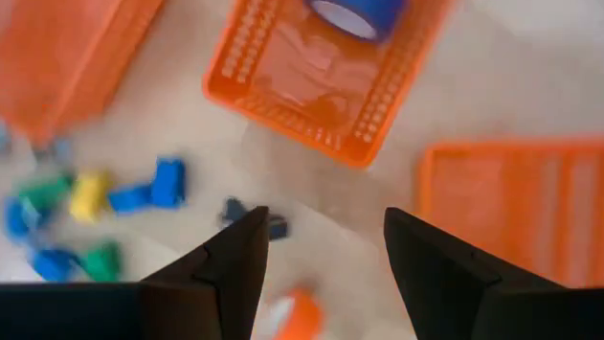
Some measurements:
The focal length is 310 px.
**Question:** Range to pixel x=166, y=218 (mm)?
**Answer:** Approx. 257 mm

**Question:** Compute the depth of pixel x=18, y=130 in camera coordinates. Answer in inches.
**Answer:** Approx. 7.4 in

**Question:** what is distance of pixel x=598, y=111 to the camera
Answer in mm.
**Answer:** Approx. 228 mm

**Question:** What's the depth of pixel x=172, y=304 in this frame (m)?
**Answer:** Approx. 0.041 m

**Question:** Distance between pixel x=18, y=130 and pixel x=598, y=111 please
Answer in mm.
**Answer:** Approx. 395 mm

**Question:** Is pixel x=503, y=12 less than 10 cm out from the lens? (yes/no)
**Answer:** No

